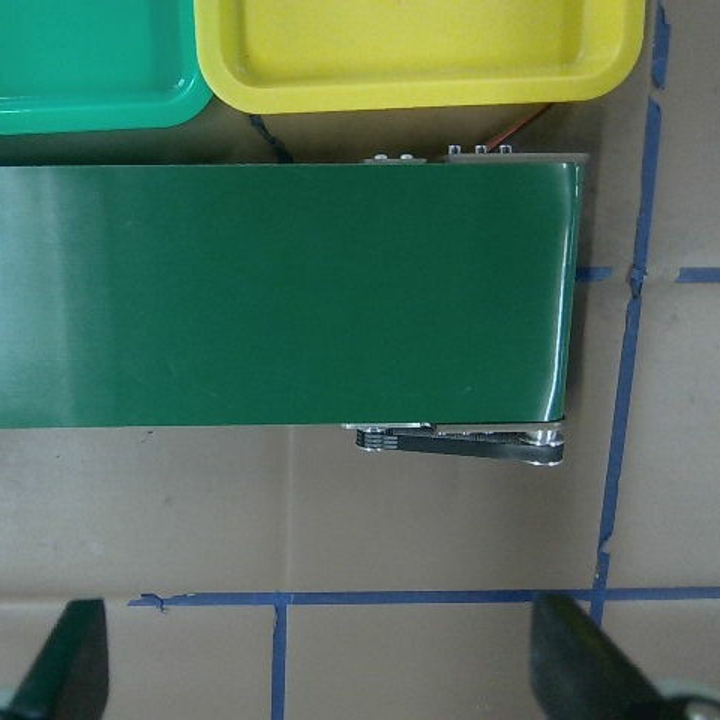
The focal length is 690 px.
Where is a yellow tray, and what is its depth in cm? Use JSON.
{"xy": [276, 56], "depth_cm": 42.8}
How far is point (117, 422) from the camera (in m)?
0.405
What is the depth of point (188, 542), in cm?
50.1
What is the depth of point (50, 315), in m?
0.391
